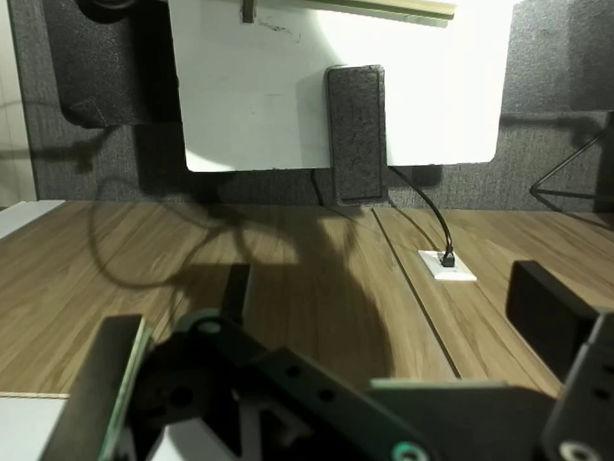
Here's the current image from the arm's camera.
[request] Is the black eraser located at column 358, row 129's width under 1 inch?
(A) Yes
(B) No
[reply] (B) No
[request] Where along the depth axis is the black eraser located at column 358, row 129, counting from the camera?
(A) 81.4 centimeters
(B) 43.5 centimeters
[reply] (B) 43.5 centimeters
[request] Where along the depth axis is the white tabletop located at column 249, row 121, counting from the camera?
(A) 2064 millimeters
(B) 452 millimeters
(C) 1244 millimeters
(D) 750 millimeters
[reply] (B) 452 millimeters
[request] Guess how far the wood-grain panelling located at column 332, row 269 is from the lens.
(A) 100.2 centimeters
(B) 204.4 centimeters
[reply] (A) 100.2 centimeters
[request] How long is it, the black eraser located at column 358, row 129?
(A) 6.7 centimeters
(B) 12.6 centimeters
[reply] (B) 12.6 centimeters
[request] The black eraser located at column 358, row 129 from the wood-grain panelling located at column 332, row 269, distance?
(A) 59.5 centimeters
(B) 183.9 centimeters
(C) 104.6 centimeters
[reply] (A) 59.5 centimeters
